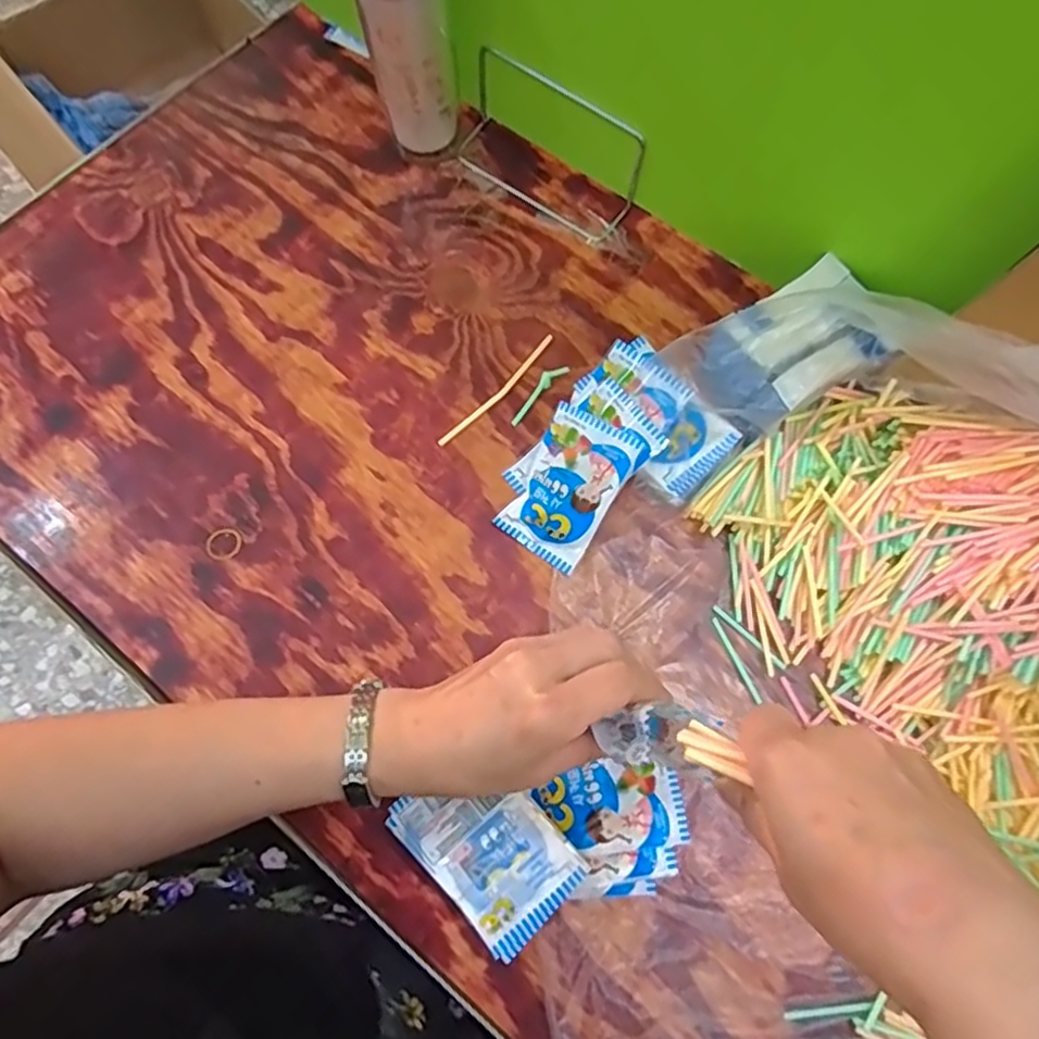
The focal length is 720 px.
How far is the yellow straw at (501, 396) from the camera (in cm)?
54.5
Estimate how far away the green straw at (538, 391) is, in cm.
54.6
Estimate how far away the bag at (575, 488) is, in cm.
50.1
